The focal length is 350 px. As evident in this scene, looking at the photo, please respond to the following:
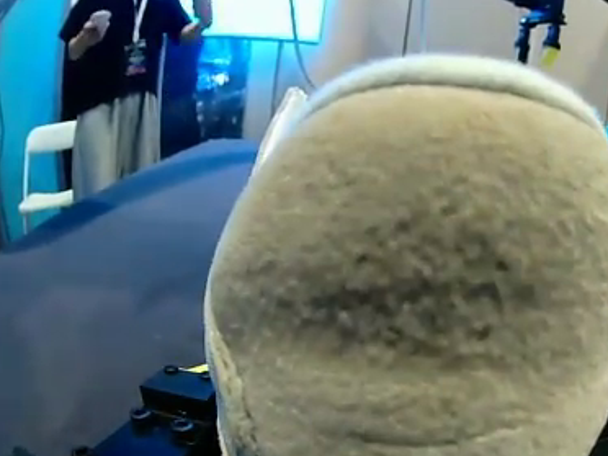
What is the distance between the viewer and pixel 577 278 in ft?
0.115

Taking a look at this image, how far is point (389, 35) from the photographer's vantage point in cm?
161.7

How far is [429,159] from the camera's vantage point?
0.132 ft

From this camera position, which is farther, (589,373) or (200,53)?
(200,53)

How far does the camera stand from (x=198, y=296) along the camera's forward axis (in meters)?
0.210

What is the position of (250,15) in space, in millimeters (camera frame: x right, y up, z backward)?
(-335, 1076, -1529)

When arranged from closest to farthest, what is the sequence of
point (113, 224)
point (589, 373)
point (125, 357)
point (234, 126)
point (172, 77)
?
point (589, 373) → point (125, 357) → point (113, 224) → point (172, 77) → point (234, 126)

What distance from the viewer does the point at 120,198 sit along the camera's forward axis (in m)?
0.389

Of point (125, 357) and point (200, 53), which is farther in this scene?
point (200, 53)

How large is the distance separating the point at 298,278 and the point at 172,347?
0.481ft

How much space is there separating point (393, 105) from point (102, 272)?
0.835ft

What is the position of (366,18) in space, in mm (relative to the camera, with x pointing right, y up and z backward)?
(285, 1151, -1623)

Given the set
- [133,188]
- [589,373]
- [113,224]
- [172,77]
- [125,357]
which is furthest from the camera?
[172,77]

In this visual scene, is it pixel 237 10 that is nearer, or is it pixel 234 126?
pixel 237 10

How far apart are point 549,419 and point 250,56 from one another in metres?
2.158

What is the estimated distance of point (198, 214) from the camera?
0.345m

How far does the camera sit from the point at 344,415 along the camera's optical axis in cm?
4.3

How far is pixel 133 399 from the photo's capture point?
127mm

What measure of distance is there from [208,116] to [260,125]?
0.384 m

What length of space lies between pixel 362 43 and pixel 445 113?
1939 millimetres

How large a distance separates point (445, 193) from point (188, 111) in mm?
2241

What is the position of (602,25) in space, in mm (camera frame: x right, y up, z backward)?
(1735, 1305, -1237)

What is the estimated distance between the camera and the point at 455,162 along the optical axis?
1.54 inches
